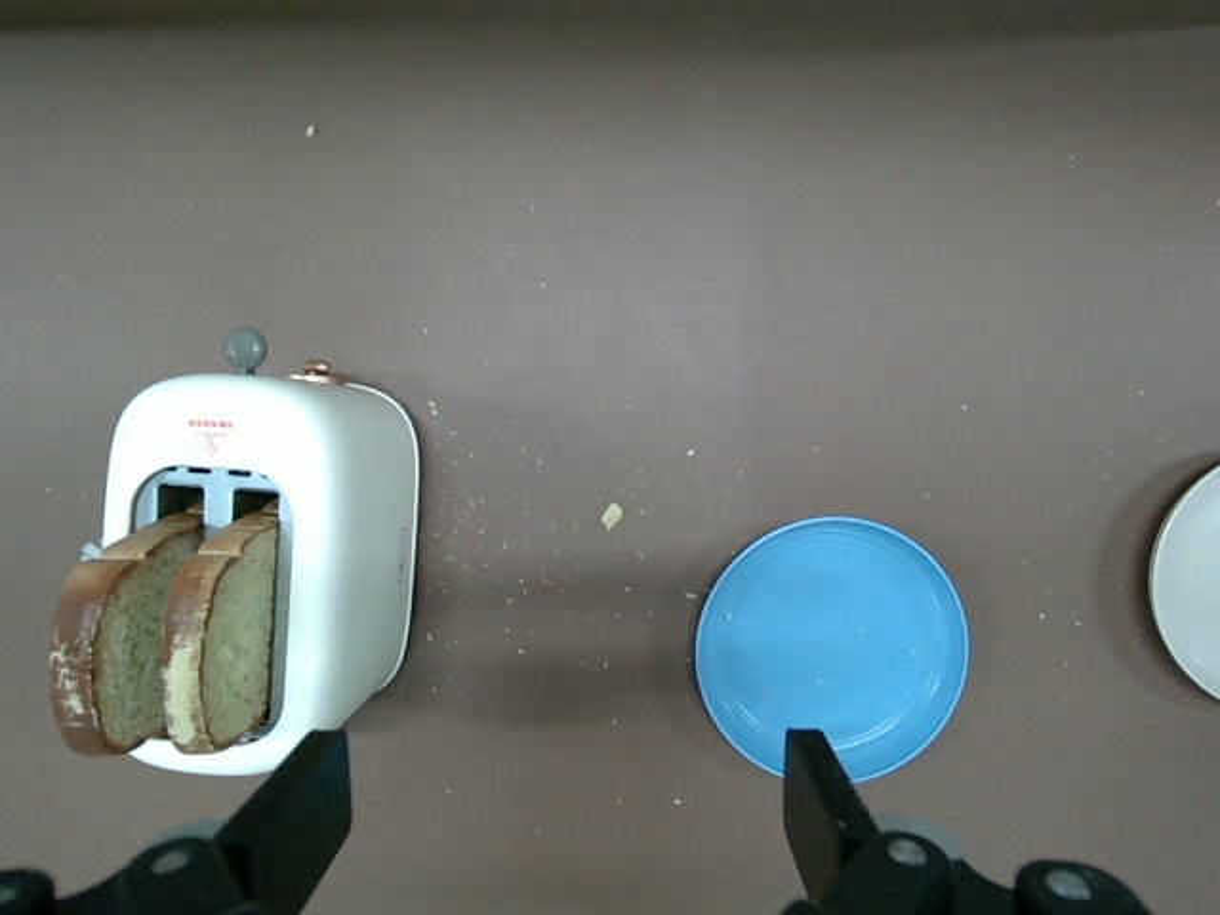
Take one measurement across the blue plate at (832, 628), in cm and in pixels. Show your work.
True size ≈ 19.5 cm
Edge pixels: (699, 635), (966, 659)
Size in pixels = √((966 − 699)² + (659 − 635)²) = 268 px
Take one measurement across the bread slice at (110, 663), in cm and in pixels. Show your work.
True size ≈ 10.6 cm
Edge pixels: (92, 753), (139, 528)
Size in pixels = √((139 − 92)² + (753 − 528)²) = 230 px
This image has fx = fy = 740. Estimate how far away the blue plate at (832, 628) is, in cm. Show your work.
Depth = focal length × true size / size in pixels = 740 × 19.5 / 268 = 53.8 cm
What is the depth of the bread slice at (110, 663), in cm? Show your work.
Depth = focal length × true size / size in pixels = 740 × 10.6 / 230 = 34.1 cm
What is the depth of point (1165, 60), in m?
0.530
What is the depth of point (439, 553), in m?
0.555
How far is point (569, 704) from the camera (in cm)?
56.0
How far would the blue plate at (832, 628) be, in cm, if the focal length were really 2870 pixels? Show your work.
Depth = focal length × true size / size in pixels = 2870 × 19.5 / 268 = 208.8 cm
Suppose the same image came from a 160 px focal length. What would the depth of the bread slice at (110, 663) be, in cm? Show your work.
Depth = focal length × true size / size in pixels = 160 × 10.6 / 230 = 7.4 cm
